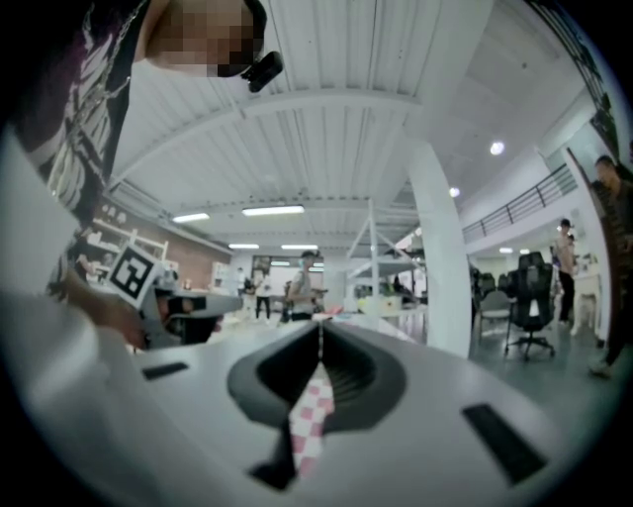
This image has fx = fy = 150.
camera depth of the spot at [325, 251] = 208.9 in
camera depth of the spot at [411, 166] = 48.7 in
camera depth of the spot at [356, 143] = 62.5 in
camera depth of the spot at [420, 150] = 45.2 in
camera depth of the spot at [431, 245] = 39.6 in
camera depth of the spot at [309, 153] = 70.6 in
